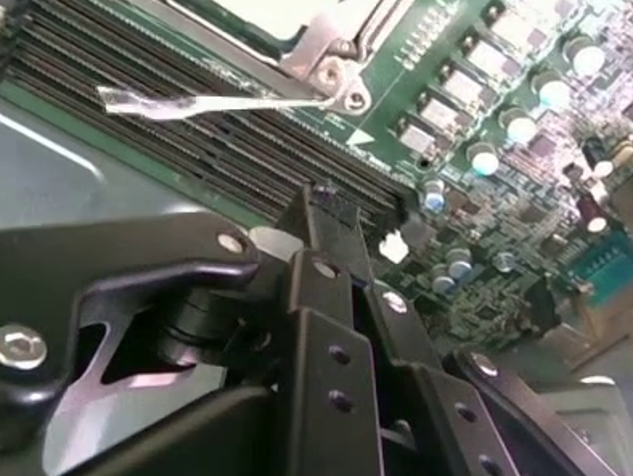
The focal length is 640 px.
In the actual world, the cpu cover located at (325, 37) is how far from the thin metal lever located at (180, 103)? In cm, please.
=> ~5.2 cm
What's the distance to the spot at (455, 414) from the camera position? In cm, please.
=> ~9.2 cm
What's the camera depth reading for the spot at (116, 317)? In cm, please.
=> ~9.4 cm
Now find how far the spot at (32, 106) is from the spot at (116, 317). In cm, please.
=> ~13.9 cm
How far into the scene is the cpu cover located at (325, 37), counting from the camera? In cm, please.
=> ~18.2 cm
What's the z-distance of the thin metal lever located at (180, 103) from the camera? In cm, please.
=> ~20.2 cm
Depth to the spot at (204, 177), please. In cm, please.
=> ~22.0 cm
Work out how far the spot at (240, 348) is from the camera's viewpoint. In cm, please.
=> ~11.2 cm
